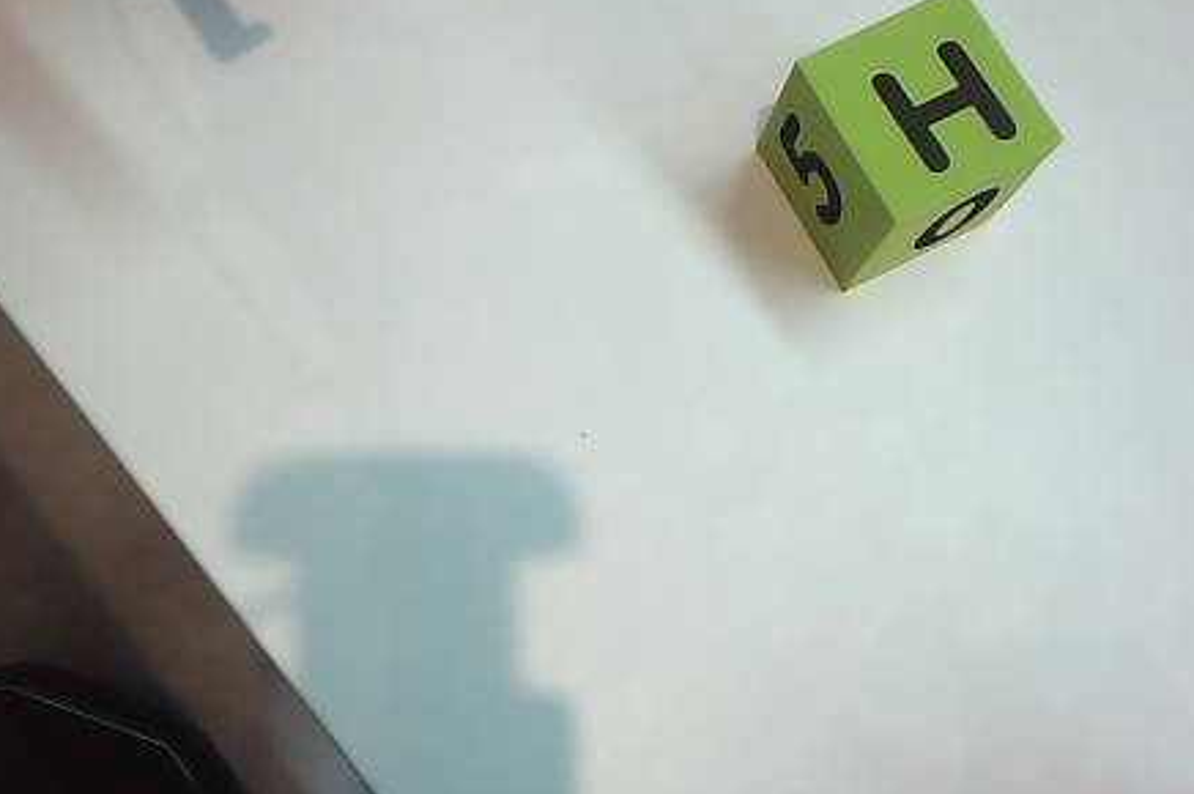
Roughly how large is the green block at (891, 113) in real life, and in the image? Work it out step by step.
Physical span ≈ 6.3 cm
Opposite edges: (845, 39), (963, 230)
Span in pixels = √((963 - 845)² + (230 - 39)²) = 225 px
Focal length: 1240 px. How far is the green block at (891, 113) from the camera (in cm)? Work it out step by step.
Distance from the camera = focal length × physical span / span in pixels = 1240 × 6.3 / 225 = 34.7 cm
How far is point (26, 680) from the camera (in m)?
1.016
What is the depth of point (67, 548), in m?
1.090
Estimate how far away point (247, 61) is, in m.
0.378
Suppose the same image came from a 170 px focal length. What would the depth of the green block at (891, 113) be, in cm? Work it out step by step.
Distance from the camera = focal length × physical span / span in pixels = 170 × 6.3 / 225 = 4.8 cm
